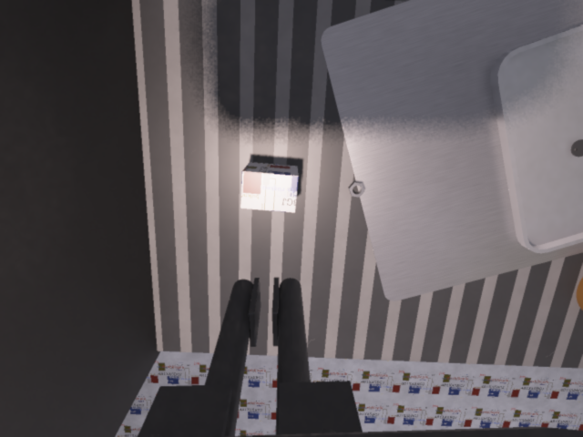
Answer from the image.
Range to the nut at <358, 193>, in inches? 19.6 in.
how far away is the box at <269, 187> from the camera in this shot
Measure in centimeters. 42.4 cm.
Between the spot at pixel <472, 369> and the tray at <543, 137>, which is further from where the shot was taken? The spot at pixel <472, 369>.
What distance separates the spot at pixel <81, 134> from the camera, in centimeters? 34.2 cm.
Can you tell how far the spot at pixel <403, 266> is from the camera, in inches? 21.1 in.
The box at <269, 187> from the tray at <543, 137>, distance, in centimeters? 37.4 cm.
